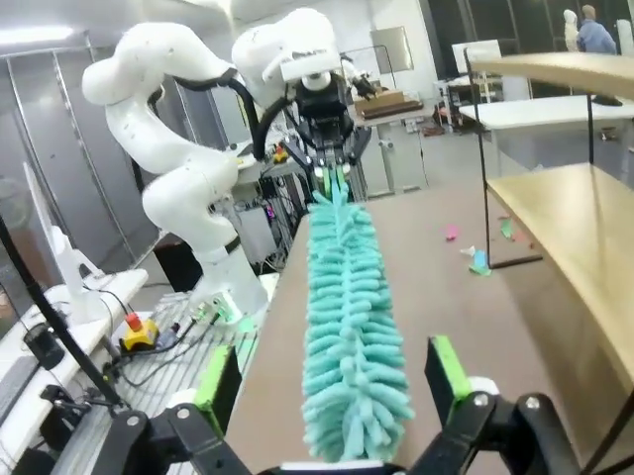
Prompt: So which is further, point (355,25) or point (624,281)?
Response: That's point (355,25).

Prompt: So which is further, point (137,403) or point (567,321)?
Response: That's point (137,403).

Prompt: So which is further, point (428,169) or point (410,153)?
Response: That's point (410,153).

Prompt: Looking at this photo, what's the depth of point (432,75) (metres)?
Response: Approximately 5.6 m.

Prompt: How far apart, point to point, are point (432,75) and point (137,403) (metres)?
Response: The distance is about 6.4 m.

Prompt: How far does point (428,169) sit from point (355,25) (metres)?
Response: It's about 3.3 m.

